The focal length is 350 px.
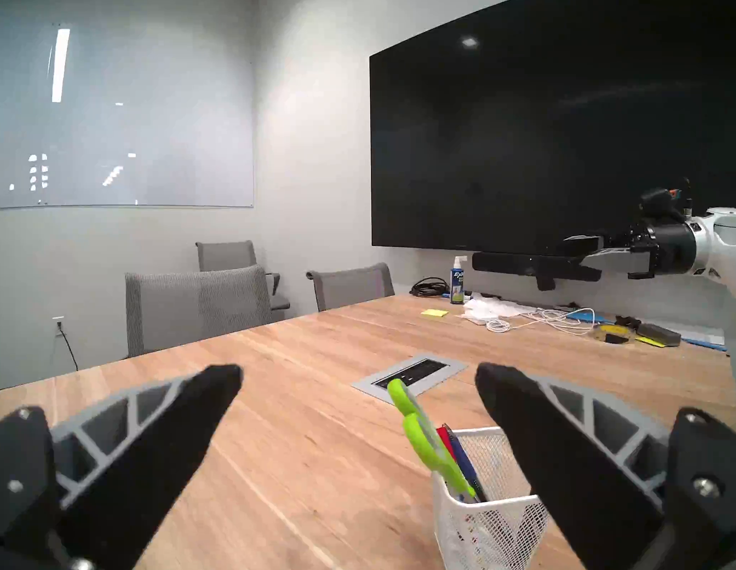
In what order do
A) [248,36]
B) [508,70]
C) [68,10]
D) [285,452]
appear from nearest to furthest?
[285,452] < [508,70] < [68,10] < [248,36]

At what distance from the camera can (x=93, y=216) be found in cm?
198.6

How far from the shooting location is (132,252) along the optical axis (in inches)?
85.92

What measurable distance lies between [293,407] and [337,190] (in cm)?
169.6

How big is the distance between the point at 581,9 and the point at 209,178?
2.45 metres

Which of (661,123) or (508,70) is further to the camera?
(508,70)

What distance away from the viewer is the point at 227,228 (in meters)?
2.64

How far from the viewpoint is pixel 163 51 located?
2120 millimetres

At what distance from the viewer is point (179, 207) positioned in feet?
7.79

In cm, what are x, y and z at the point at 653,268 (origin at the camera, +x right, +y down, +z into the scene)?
(33.0, -1.8, 36.4)

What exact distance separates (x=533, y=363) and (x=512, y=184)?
2.411 feet

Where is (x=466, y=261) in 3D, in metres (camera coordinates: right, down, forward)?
(0.438, -0.105, 1.531)

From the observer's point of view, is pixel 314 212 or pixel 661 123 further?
pixel 314 212

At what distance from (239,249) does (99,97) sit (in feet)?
4.60

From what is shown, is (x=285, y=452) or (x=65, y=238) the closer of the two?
(x=285, y=452)

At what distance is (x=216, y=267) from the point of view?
8.103 feet

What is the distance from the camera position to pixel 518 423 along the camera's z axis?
3.48 inches

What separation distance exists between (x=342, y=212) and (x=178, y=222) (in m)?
1.25

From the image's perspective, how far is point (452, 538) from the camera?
254 mm

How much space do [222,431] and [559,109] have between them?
1.32 meters

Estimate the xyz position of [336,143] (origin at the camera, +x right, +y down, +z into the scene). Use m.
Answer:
(-0.182, -0.847, 2.040)

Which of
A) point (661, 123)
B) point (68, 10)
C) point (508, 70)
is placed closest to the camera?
point (661, 123)

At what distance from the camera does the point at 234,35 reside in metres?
2.46
